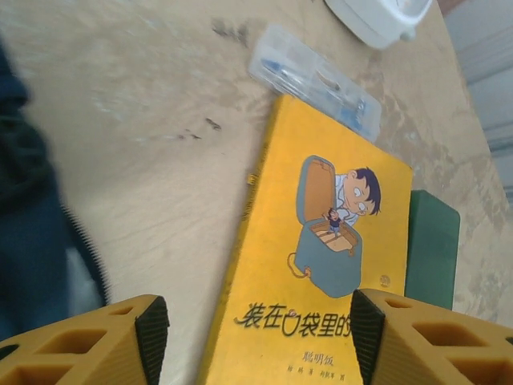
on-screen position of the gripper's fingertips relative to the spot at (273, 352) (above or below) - above
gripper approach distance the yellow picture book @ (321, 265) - 11 cm
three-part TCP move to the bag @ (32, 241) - 9 cm to the left; 0 cm up; 3 cm forward
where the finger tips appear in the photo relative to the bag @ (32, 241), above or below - below
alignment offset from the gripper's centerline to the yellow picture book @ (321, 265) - 5 cm to the right; 7 cm down
